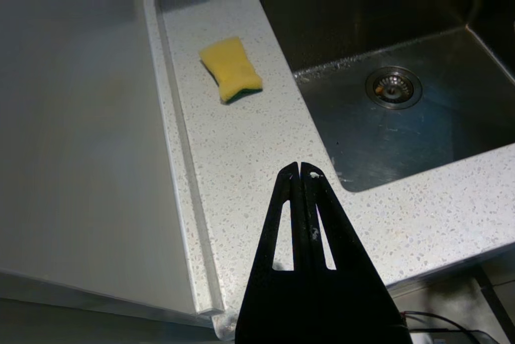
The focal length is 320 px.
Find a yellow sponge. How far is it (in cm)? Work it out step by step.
Position in the image: (224, 56)
Opposite edges: (215, 77), (248, 60)
Apparent size = √((248 − 215)² + (77 − 60)²) = 37 px
Actual size ≈ 4.7 cm
Depth = focal length × actual size / apparent size = 320 × 4.7 / 37 = 40.6 cm
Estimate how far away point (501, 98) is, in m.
0.646
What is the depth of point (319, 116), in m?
0.671
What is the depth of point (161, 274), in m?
0.220
